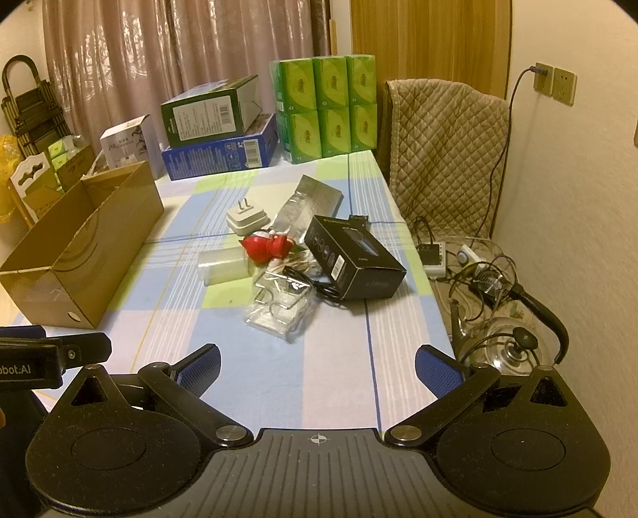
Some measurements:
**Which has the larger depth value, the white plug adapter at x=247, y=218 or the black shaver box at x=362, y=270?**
The white plug adapter

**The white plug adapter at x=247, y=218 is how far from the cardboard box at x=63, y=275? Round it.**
31 cm

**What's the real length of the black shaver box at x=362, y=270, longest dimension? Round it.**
14 cm

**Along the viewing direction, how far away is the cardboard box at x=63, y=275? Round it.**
29 cm

